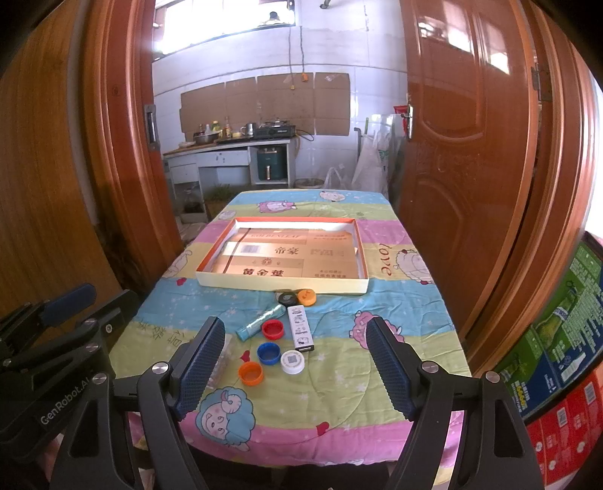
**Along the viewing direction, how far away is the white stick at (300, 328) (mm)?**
310mm

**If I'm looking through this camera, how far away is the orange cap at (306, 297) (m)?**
0.361m

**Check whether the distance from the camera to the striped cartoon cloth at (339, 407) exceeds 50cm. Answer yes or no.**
no

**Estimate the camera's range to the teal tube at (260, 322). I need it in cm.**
32.2cm

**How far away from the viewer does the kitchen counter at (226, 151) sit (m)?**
1.723m

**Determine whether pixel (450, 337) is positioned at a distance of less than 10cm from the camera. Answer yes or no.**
no

